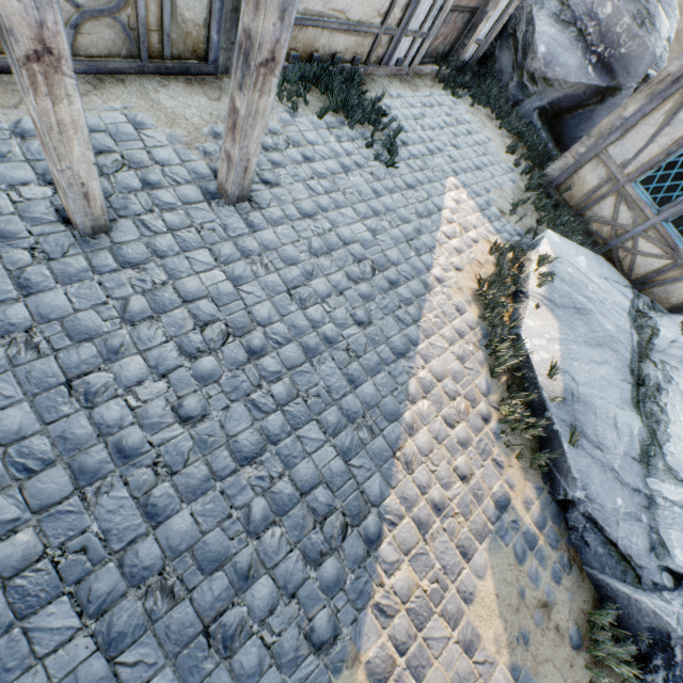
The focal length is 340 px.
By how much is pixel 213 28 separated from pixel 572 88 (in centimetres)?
722

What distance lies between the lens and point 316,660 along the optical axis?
253 cm

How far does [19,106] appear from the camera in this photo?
3139 millimetres

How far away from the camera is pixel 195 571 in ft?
7.98

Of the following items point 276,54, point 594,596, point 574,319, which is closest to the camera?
point 276,54

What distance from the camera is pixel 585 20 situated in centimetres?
679

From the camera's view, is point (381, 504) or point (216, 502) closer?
point (216, 502)

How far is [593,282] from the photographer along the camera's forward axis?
18.5 ft

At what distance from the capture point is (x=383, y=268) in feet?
14.2

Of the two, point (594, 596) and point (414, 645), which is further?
point (594, 596)

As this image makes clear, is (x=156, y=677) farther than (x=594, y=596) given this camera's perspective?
No

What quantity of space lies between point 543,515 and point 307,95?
20.8 ft

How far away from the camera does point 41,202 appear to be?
291cm

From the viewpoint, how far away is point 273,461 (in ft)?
9.59

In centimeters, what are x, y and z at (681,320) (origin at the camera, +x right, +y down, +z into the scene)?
(568, -35, 570)

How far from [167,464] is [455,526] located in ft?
9.01

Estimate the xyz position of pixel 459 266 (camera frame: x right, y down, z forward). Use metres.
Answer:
(1.72, -1.10, 4.98)

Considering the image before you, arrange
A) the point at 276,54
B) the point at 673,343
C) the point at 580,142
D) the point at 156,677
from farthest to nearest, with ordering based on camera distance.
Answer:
the point at 580,142 → the point at 673,343 → the point at 276,54 → the point at 156,677

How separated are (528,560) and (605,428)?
75.7 inches

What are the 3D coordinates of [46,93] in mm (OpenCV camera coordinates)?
(-1649, -1386, 1908)

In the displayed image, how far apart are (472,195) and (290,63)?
135 inches

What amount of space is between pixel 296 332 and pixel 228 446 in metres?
1.25

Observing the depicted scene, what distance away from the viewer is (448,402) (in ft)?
13.0
